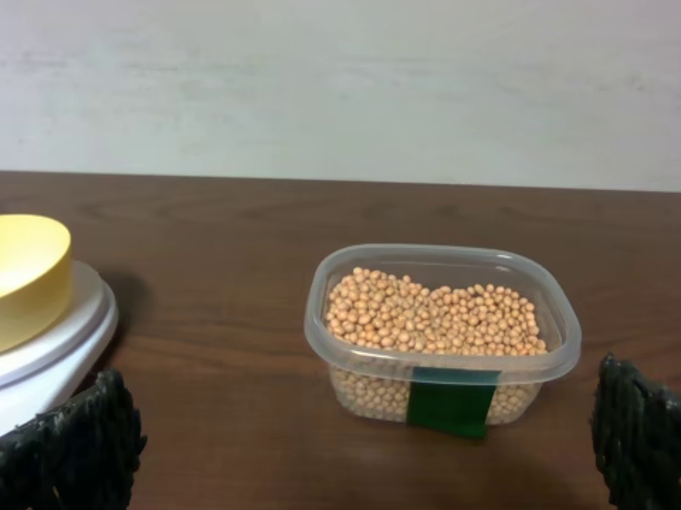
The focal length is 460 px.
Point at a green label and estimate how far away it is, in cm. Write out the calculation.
Location: (449, 405)
Opposite edges: (410, 395), (488, 405)
Apparent size = √((488 − 410)² + (405 − 395)²) = 79 px
Physical size ≈ 4.6 cm
Depth = focal length × physical size ÷ apparent size = 460 × 4.6 ÷ 79 = 26.8 cm
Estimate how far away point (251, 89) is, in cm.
56.5
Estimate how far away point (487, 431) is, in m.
0.29
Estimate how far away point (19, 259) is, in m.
0.34
